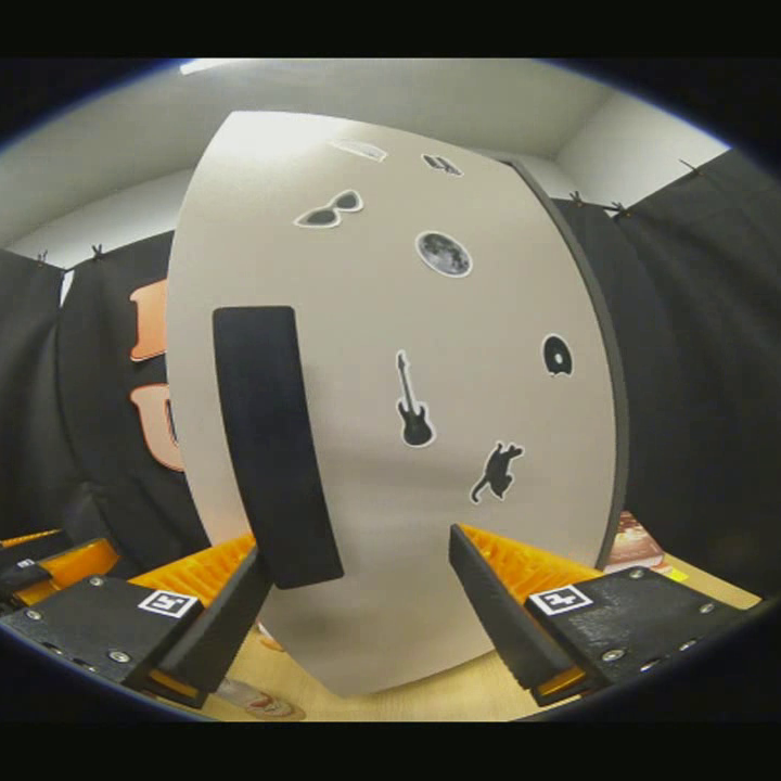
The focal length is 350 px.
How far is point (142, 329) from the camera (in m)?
0.794
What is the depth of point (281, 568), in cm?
12.1
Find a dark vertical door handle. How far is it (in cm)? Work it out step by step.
Pixel: (266, 419)
Edge pixels: (230, 453), (312, 437)
Span in the image = √((312 − 230)² + (453 − 437)²) = 84 px
Actual span ≈ 3.1 cm
Depth = focal length × actual span ÷ span in the image = 350 × 3.1 ÷ 84 = 12.9 cm
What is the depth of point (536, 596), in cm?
7.1
